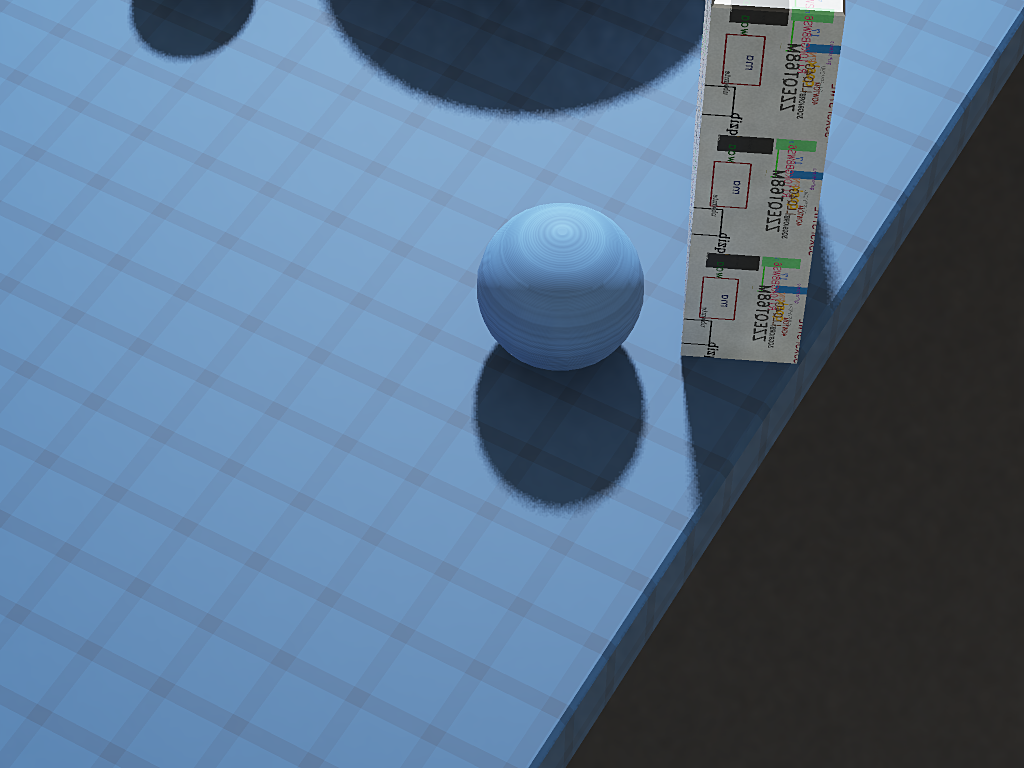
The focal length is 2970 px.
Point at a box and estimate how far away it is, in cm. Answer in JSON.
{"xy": [758, 174], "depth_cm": 88.2}
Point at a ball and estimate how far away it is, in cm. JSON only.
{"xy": [560, 286], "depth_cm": 91.0}
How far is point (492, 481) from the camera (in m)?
0.923
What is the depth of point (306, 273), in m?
0.973
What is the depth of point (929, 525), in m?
1.739
